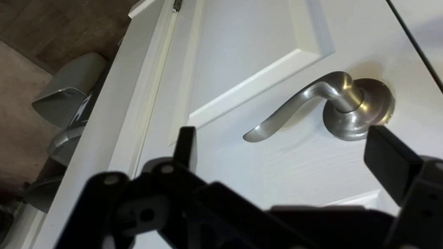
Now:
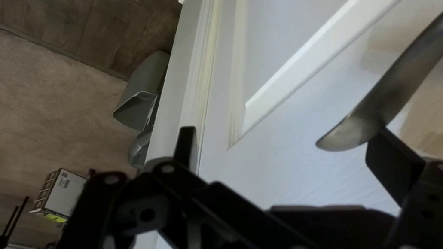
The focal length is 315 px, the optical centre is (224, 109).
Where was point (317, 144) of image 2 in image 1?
[244, 138]
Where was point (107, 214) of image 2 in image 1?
on the gripper
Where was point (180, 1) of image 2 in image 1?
[130, 15]
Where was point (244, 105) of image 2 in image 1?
[188, 116]
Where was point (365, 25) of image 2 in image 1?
[276, 81]
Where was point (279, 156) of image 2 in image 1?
[212, 150]
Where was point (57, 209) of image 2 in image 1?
out of view
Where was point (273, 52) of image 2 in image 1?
[216, 83]
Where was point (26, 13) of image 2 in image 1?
out of view
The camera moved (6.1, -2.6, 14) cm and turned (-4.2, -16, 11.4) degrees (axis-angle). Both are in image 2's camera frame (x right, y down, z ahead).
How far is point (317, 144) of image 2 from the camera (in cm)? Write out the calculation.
In image 1: (244, 138)
Lens distortion: small
With the camera's turn undone = (244, 138) rotated by (4.2, 16, -11.4) degrees = (339, 102)
Shift in y = 102 - 144 = -42 px
Pixels from centre = 102 - 109 = -7 px
Depth = (focal length × move down - pixels from centre × move ahead) / shift = (315 × (-2.6) - (-7) × 14) / (-42) = (-819 - (-98)) / (-42) = -721 / (-42) = 17.2 cm
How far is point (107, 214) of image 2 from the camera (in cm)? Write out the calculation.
In image 1: it moves with the camera, so can't triangulate
Depth by eye ≈ 9.1 cm
